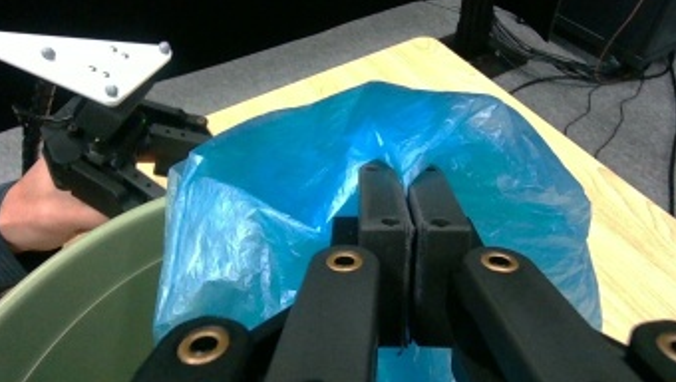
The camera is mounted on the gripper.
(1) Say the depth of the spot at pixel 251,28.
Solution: 133.3 cm.
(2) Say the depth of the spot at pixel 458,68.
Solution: 57.5 cm.
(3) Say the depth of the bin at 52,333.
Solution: 19.2 cm.
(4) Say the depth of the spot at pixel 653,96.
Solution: 138.8 cm.
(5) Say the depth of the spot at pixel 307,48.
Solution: 150.4 cm.
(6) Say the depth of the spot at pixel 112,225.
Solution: 19.8 cm.
